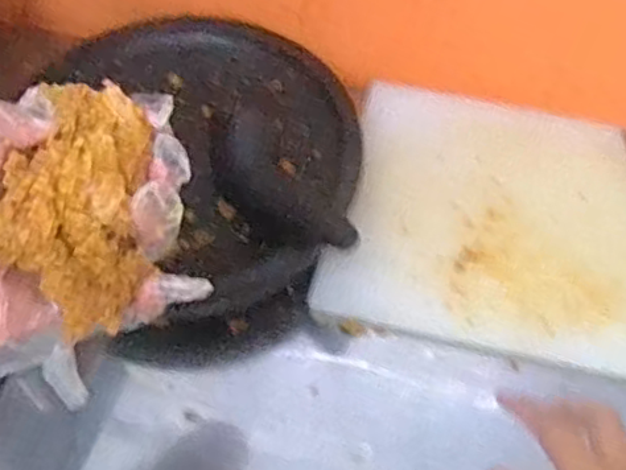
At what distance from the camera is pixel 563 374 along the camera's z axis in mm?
554

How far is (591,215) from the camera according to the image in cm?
61.6

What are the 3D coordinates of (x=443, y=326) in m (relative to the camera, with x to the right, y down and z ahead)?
(0.103, 0.072, 0.580)

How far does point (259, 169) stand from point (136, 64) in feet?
0.53

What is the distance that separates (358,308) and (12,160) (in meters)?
0.32

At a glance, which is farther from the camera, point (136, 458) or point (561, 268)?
point (136, 458)

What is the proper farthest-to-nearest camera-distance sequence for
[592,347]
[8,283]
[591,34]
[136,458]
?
1. [136,458]
2. [591,34]
3. [592,347]
4. [8,283]

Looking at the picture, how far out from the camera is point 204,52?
665mm

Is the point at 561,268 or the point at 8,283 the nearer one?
the point at 8,283

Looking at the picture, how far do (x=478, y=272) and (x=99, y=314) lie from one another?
342mm

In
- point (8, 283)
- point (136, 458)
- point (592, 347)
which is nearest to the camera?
point (8, 283)

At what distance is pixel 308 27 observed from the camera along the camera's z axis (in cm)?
68.7

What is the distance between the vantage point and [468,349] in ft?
1.89

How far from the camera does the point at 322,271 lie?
59.5cm

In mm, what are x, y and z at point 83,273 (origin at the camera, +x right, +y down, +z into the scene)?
(-104, 18, 341)

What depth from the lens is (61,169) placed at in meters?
0.34

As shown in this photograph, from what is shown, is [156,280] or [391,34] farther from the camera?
[391,34]

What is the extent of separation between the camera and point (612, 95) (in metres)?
0.67

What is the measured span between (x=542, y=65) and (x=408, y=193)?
171 millimetres

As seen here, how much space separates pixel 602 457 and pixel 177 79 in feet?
1.51

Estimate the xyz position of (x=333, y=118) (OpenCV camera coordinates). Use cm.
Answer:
(1.7, -9.7, 61.8)

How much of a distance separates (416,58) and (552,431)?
1.329 ft

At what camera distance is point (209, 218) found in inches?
22.94
